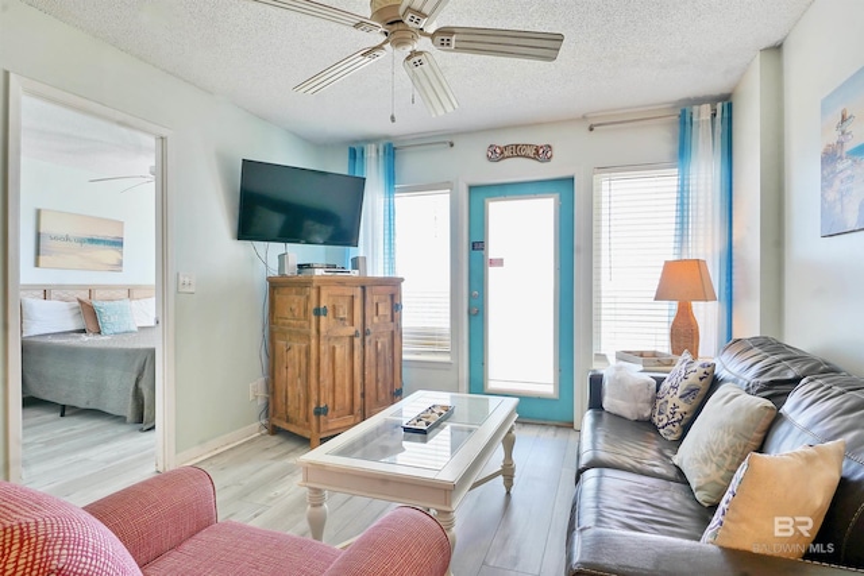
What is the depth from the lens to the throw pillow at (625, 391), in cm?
234.2
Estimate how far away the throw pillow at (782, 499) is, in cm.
93.7
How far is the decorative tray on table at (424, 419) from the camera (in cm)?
212.9
